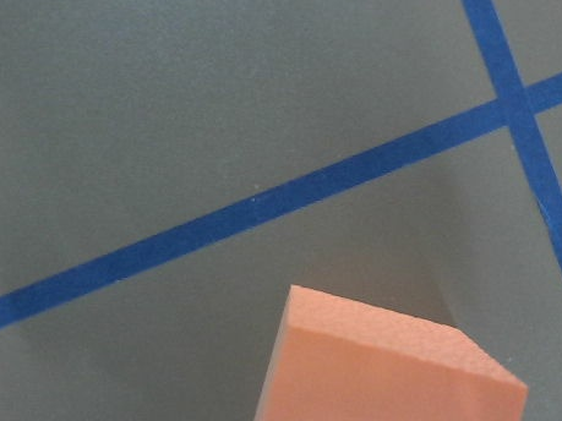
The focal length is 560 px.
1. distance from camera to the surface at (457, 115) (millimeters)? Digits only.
196
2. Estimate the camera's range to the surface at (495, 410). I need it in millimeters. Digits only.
129
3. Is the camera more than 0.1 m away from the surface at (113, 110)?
yes
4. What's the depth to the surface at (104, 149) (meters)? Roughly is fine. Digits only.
0.20
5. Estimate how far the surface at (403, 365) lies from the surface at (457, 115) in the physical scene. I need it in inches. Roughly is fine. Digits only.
4
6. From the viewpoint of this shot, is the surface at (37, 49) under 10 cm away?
no
